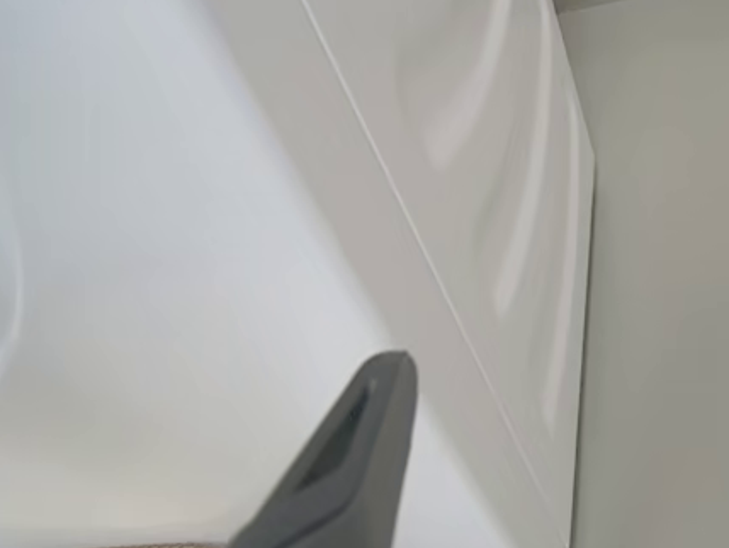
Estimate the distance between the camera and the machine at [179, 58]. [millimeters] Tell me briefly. About 216 millimetres.
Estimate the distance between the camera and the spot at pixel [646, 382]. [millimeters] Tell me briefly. About 503 millimetres.
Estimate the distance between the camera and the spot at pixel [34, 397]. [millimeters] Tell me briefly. About 340 millimetres.
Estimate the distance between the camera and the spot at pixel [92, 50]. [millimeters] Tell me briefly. About 222 millimetres.
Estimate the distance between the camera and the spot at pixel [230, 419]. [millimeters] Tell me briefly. About 322 millimetres.
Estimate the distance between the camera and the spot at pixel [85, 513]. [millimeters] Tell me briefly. About 395 millimetres.
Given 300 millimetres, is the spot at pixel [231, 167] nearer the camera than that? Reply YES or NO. YES
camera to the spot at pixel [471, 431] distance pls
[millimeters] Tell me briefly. Approximately 332 millimetres.
